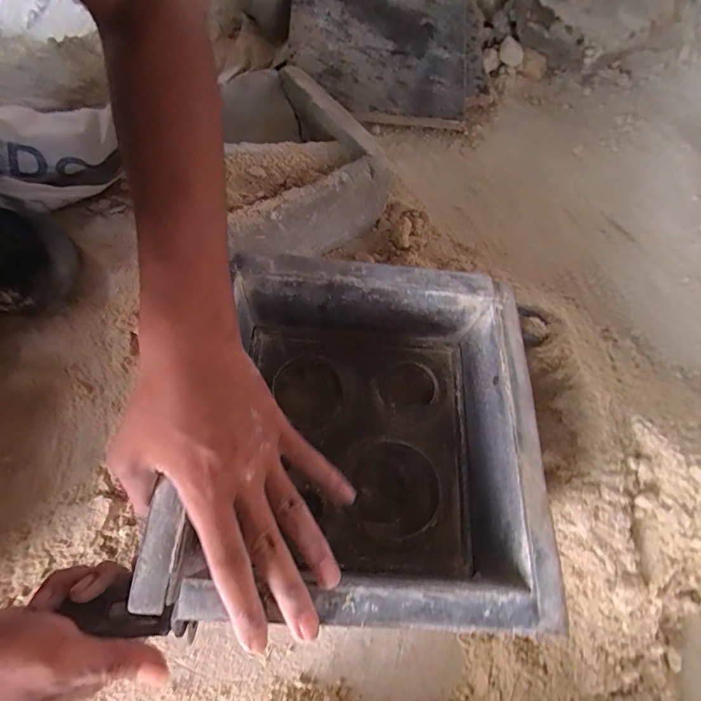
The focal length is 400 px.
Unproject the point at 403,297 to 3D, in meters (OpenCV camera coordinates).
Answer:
(0.042, -0.042, 0.317)

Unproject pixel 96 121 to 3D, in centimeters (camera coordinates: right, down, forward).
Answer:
(-27.8, -25.1, 44.0)

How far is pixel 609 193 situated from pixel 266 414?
21.82 inches

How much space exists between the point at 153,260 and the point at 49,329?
25.9 centimetres

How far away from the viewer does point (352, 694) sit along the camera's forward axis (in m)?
0.30

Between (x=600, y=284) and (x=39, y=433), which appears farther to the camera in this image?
(x=600, y=284)

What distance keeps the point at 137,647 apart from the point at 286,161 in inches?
15.93

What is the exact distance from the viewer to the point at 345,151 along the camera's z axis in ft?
1.36

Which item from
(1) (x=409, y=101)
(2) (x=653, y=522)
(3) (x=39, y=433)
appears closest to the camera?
(2) (x=653, y=522)

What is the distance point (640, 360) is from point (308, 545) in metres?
0.40

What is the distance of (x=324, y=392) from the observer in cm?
37.0

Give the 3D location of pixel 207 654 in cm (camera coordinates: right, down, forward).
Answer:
(-10.9, 23.4, 30.8)

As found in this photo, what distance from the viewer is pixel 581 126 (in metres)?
0.59

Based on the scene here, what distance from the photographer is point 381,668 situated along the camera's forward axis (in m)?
0.31

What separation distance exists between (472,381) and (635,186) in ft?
1.41

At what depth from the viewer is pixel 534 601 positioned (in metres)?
0.23

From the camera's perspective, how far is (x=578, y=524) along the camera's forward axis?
1.001 ft

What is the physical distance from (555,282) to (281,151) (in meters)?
0.33

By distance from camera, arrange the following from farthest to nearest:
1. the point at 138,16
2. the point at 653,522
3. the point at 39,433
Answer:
1. the point at 39,433
2. the point at 653,522
3. the point at 138,16

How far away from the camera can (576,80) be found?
2.193 ft

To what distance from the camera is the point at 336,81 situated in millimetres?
542

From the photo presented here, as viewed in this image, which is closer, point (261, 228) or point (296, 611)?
point (296, 611)

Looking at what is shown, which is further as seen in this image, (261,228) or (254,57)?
(254,57)
